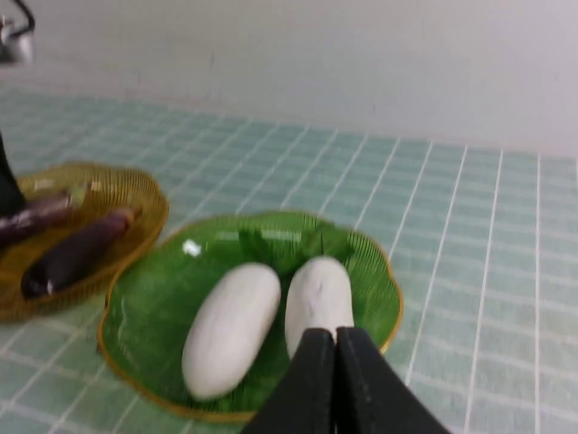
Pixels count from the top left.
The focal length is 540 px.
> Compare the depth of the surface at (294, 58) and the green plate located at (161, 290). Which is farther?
The surface at (294, 58)
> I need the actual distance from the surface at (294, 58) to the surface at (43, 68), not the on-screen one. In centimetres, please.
About 50.2 cm
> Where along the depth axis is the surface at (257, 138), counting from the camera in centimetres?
About 85.3 cm
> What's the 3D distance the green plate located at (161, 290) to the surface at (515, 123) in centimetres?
About 53.6 cm
